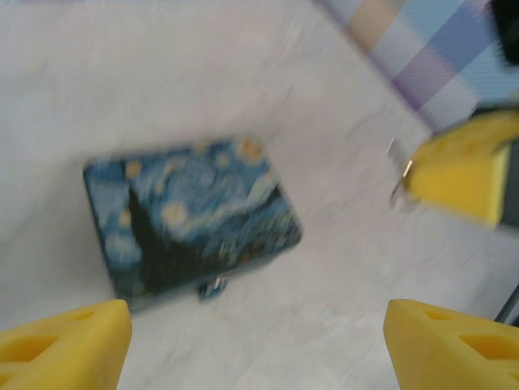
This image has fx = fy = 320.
The tin at 190,219 lies at roughly 27.7 cm from the camera.
Between the spot at pixel 309,295 and the spot at pixel 224,200, the more distant from the lens is the spot at pixel 309,295.
The spot at pixel 84,176 is at a depth of 26.2 cm.
The distance between the lens and the spot at pixel 26,18 is 41.2 cm.
From where the picture was taken, the spot at pixel 260,224 is about 29.9 cm away.
The camera is separated from the spot at pixel 259,291 by 34.6 cm.
The estimated depth of the spot at pixel 392,291 from the camera is 40.6 cm.
